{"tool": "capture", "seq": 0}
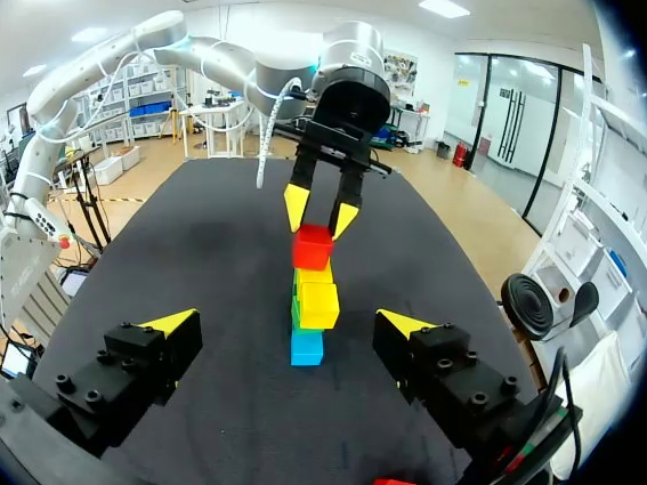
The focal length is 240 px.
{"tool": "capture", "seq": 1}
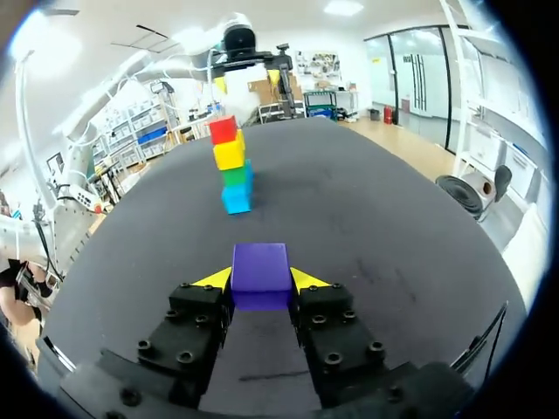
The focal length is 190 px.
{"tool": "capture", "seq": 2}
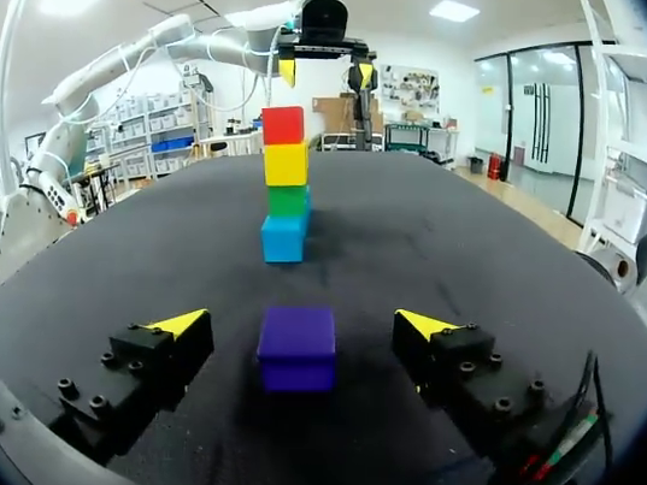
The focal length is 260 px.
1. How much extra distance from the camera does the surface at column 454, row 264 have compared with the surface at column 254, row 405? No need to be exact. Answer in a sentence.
My estimate is 0.10 m.
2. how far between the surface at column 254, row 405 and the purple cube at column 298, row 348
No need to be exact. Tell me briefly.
Best guess: 0.04 m.
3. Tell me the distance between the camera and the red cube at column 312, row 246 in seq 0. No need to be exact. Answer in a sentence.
That's 0.21 m.
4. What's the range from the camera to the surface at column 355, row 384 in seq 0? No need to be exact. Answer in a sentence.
It's roughly 0.22 m from the lens.
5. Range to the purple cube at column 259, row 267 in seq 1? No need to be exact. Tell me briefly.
Approximately 0.10 m.
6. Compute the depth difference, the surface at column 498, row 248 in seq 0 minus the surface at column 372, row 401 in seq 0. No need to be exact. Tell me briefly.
Roughly 1.71 m.
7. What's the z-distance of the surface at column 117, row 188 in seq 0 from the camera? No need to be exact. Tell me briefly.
1.85 m.
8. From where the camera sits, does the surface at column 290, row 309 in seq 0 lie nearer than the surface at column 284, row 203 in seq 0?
Yes.
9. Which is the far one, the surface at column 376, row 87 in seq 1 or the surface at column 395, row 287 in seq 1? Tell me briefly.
The surface at column 376, row 87 in seq 1, by depth.
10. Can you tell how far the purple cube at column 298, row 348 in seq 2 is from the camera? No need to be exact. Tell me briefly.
About 0.09 m from the camera.
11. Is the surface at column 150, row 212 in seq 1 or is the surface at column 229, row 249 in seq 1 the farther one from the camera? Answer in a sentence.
My answer is the surface at column 150, row 212 in seq 1.
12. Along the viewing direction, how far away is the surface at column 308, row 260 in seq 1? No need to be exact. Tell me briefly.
About 0.16 m.
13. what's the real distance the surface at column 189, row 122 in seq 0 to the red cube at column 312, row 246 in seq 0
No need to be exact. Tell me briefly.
Approximately 4.05 m.
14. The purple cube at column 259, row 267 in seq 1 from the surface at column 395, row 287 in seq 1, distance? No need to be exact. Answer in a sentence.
I get 0.12 m.
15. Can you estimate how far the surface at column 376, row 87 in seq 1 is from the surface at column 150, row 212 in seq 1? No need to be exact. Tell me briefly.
About 5.44 m.
